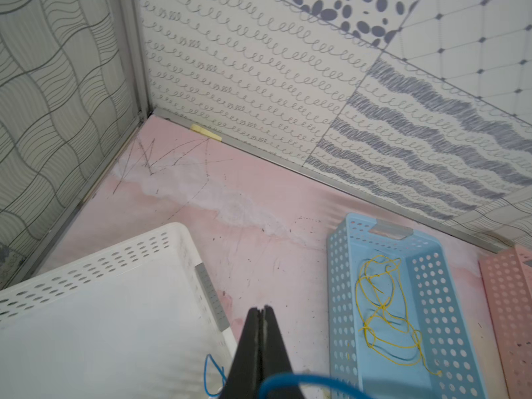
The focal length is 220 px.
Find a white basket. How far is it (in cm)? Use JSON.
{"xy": [103, 329], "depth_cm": 29.3}
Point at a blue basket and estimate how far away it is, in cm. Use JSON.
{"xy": [365, 237], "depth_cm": 44.3}
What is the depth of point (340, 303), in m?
0.357
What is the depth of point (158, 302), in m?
0.322
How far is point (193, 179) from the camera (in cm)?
43.6
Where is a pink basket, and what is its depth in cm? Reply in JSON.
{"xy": [520, 288], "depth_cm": 45.2}
